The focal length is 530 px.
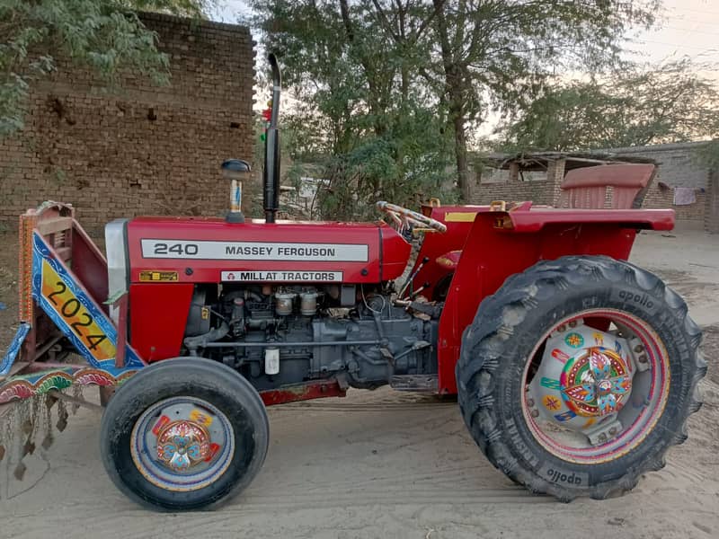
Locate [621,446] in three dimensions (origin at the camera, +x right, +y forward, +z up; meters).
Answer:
(1.20, 2.40, -0.81)

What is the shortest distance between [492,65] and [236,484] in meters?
9.63

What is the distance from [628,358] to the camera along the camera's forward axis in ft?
8.16

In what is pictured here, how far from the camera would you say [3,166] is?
7570 millimetres

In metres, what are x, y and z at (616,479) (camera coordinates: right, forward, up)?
(1.14, 2.34, -0.93)

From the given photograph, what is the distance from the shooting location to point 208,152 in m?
8.55

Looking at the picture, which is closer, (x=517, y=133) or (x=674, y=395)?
(x=674, y=395)

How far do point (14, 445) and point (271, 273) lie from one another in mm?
1689

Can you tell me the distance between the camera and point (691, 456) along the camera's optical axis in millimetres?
2822

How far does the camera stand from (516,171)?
14969 millimetres

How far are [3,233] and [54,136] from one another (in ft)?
5.24

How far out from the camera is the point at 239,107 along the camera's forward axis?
28.5ft

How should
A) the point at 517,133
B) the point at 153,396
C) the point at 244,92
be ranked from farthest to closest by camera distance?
1. the point at 517,133
2. the point at 244,92
3. the point at 153,396

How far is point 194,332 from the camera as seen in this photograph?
8.56 ft

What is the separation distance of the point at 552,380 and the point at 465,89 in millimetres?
8473

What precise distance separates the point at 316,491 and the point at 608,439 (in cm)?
138

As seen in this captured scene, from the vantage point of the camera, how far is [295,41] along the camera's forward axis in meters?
9.23

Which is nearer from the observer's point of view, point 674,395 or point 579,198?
point 674,395

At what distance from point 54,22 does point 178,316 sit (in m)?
3.59

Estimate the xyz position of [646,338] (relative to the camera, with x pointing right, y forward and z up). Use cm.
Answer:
(131, 241, -31)

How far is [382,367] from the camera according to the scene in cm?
276

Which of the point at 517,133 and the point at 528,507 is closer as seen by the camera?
the point at 528,507

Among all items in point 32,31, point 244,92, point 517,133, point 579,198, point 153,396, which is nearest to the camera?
point 153,396
